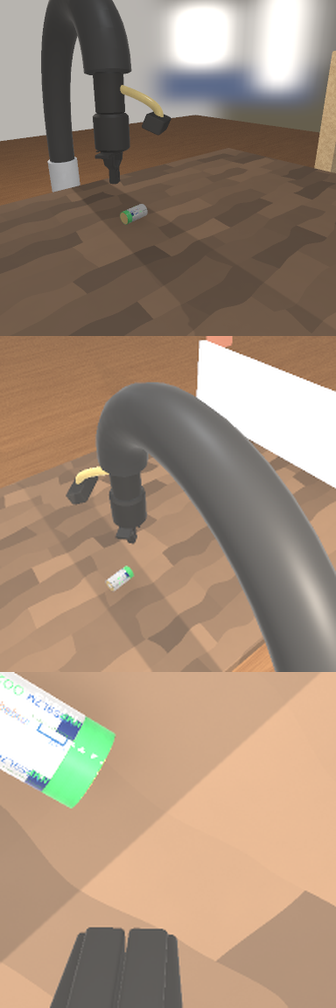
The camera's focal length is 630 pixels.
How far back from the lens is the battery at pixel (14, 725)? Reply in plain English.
The battery at pixel (14, 725) has a depth from the camera of 17.0 centimetres.

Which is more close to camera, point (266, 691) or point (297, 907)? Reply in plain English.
In the depth comparison of point (266, 691) and point (297, 907), the closer one is point (266, 691).

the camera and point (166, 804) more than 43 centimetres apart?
No

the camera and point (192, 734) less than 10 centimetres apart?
No

